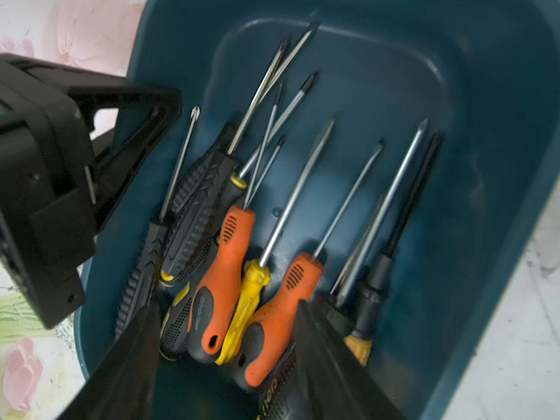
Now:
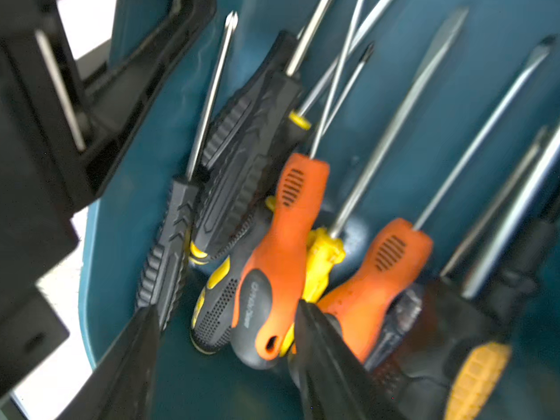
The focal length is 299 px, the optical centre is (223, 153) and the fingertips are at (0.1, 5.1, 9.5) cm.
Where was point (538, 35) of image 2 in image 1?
[376, 138]
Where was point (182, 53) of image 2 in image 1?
[158, 140]
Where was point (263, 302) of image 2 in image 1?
[207, 310]
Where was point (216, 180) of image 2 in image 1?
[179, 223]
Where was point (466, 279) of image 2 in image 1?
[338, 294]
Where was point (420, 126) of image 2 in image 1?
[315, 193]
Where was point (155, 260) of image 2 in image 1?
[133, 281]
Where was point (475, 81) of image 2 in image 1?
[343, 168]
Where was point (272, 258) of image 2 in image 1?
[215, 278]
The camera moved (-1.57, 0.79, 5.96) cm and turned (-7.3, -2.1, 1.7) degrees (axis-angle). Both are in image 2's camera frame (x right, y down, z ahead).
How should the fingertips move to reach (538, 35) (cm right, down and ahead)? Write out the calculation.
In image 1: (376, 138)
Lens distortion: small
Corrected for the turn = (376, 138) rotated by (7.3, 2.1, -1.7) degrees = (392, 94)
Disparity in x = 392 − 538 = -146 px
Pixels from centre = 392 − 223 = 169 px
Depth = (focal length × move right − pixels from centre × move ahead) / disparity = (299 × (-1.57) − 169 × 5.96) / (-146) = (-469.43 − 1007.24) / (-146) = -1476.67 / (-146) = 10.1 cm
Right of the camera ≈ 10.7 cm
Down from the camera ≈ -3.7 cm
From the fingertips = (right, down, depth) − fingertips = (10.7, -3.7, 10.1) − (0.1, 5.1, 9.5) = (10.6, -8.8, 0.6) cm
Would closing now pinch that exact spot? no
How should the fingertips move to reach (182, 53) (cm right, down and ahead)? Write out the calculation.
In image 1: (158, 140)
Lens distortion: small, but non-square pixels can throw off triangulation
Depth ≈ 10.3 cm
Right of the camera ≈ -1.4 cm
Down from the camera ≈ -3.2 cm
From the fingertips = (right, down, depth) − fingertips = (-1.4, -3.2, 10.3) − (0.1, 5.1, 9.5) = (-1.5, -8.3, 0.8) cm
Would closing now pinch that exact spot? no
